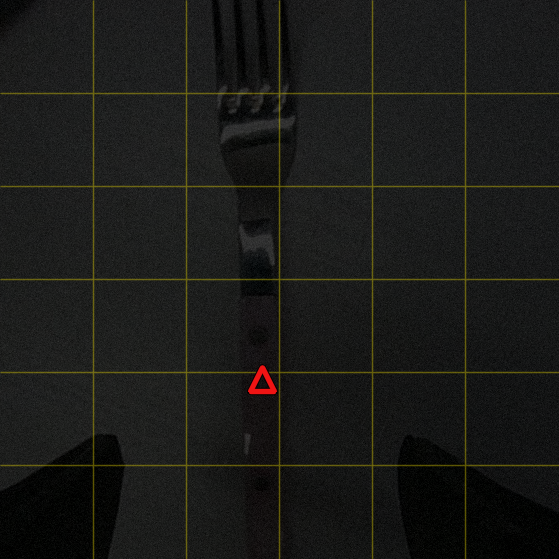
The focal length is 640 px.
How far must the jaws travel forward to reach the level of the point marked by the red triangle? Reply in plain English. 1.8 inches ahead.
